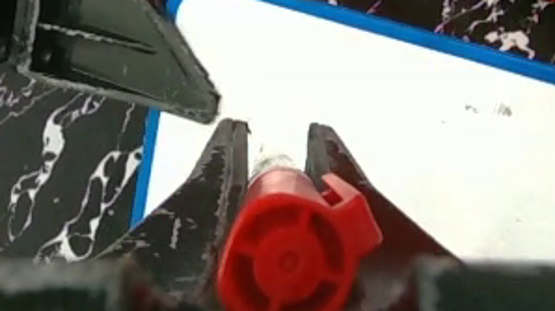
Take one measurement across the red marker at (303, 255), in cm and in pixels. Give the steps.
Actual span: about 1.4 cm
Opposite edges: (235, 226), (355, 277)
Apparent span = sqrt((355 - 235)^2 + (277 - 226)^2) = 130 px
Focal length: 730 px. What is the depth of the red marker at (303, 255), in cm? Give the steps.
Distance from the camera = focal length * actual span / apparent span = 730 * 1.4 / 130 = 7.9 cm
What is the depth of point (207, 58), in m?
0.306
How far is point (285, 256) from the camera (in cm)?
7.8
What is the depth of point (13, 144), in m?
0.476
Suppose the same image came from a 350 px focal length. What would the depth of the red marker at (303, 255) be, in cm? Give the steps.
Distance from the camera = focal length * actual span / apparent span = 350 * 1.4 / 130 = 3.8 cm
